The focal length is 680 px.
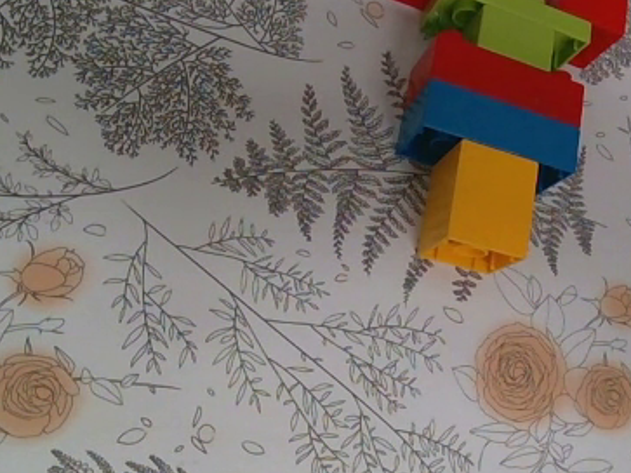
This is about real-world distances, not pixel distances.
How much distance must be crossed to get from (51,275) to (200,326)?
51mm

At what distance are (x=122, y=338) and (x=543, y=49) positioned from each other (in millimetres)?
188

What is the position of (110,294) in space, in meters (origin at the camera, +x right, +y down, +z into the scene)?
(-0.069, 0.020, 0.238)

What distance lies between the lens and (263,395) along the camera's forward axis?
0.239 meters

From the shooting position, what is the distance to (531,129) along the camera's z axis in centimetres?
24.8

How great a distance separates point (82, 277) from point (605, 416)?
0.207 m

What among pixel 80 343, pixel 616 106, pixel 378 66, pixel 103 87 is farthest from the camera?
pixel 616 106

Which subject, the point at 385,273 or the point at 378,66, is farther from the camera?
the point at 378,66

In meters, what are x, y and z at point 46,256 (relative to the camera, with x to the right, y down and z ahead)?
(-0.089, 0.007, 0.237)

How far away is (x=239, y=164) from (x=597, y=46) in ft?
0.522

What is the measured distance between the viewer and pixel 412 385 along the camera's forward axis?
0.250 m

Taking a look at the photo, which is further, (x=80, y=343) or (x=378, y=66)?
(x=378, y=66)

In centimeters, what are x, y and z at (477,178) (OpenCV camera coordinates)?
(5.8, -2.1, 24.1)

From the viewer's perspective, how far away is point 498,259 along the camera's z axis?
0.255m

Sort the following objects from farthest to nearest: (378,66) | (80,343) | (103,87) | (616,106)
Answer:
1. (616,106)
2. (378,66)
3. (103,87)
4. (80,343)

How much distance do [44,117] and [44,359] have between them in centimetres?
8.3

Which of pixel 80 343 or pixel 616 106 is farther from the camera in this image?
pixel 616 106

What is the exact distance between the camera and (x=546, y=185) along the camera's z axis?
262mm

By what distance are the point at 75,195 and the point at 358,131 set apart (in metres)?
0.106

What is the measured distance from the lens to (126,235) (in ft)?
0.800

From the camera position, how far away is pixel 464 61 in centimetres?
25.0

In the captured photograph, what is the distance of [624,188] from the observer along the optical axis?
0.290 metres

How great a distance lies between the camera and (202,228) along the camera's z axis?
0.818 ft
